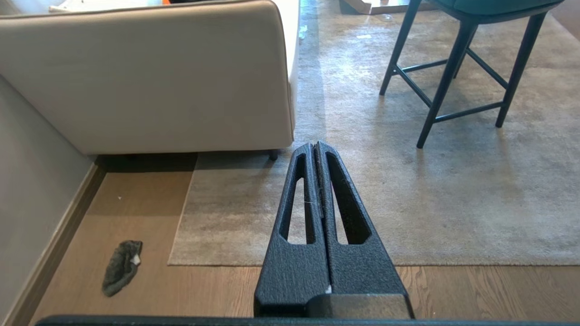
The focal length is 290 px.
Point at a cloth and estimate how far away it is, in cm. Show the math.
Location: (121, 267)
Endpoints: (108, 262), (135, 273)
Size in pixels = sqrt((135 - 108)**2 + (273 - 262)**2) = 29 px
Real size ~ 10.4 cm
Depth = focal length * real size / size in pixels = 290 * 10.4 / 29 = 104.0 cm
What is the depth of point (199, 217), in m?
1.098
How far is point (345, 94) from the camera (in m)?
1.459
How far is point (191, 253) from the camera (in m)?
1.015
